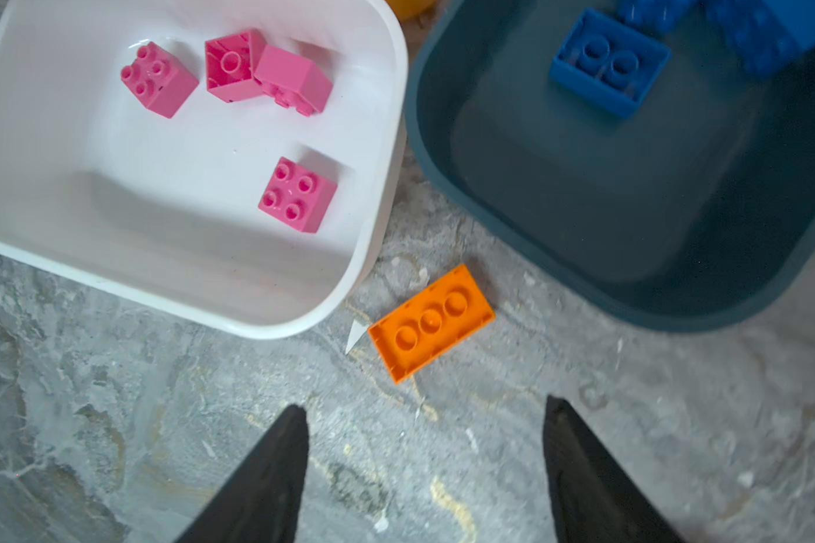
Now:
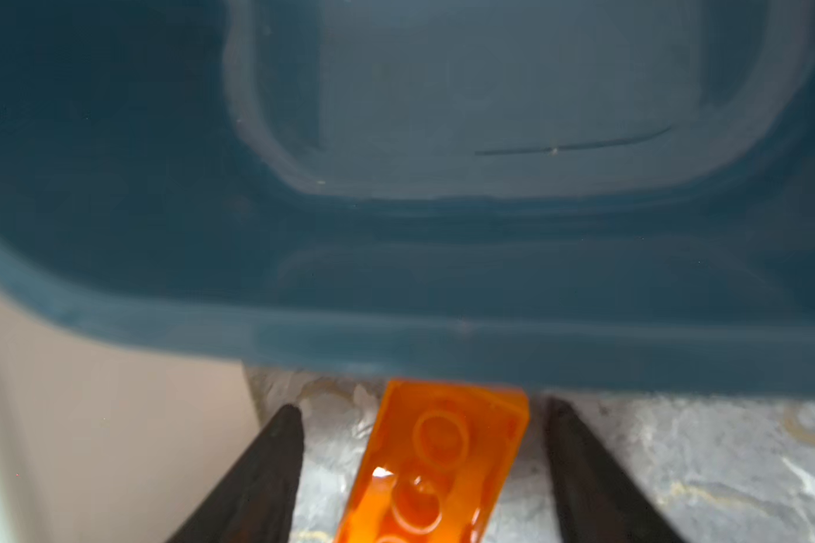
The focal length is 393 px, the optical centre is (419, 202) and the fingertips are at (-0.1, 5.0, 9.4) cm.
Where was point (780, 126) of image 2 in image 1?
[641, 282]
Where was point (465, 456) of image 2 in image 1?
[461, 316]
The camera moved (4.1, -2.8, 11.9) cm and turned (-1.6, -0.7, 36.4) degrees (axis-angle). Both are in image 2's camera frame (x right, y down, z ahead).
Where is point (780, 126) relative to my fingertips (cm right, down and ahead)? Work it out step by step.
In image 1: (641, 282)
Lens distortion: small
With the camera's turn undone = (641, 282) rotated by (1.6, 0.7, -36.4) degrees = (648, 122)
Shift in x = 648 − 780 = -132 px
Pixels from centre = 648 − 419 = 229 px
Depth = (focal length × move right − pixels from centre × move ahead) / shift = (393 × 4.1 − 229 × 11.9) / (-132) = (1611.3 − 2725.1) / (-132) = -1113.8 / (-132) = 8.4 cm
Right of the camera ≈ 7.8 cm
Down from the camera ≈ -1.5 cm
Offset = (right, down, depth) − fingertips = (7.8, -1.5, 8.4) − (-0.1, 5.0, 9.4) = (7.9, -6.5, -1.0) cm
Between the fingers? no
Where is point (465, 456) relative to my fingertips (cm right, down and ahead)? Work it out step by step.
In image 1: (461, 316)
Lens distortion: small
With the camera's turn undone = (461, 316) rotated by (1.6, 0.7, -36.4) degrees = (521, 257)
Shift in y = 257 − 456 = -199 px
Pixels from centre = 257 − 202 = 55 px
Depth = (focal length × move down − pixels from centre × move ahead) / shift = (393 × (-2.8) − 55 × 11.9) / (-199) = (-1100.4 − 654.5) / (-199) = -1754.9 / (-199) = 8.8 cm
Right of the camera ≈ 1.0 cm
Down from the camera ≈ 5.4 cm
Offset = (right, down, depth) − fingertips = (1.0, 5.4, 8.8) − (-0.1, 5.0, 9.4) = (1.1, 0.4, -0.6) cm
Between the fingers? yes
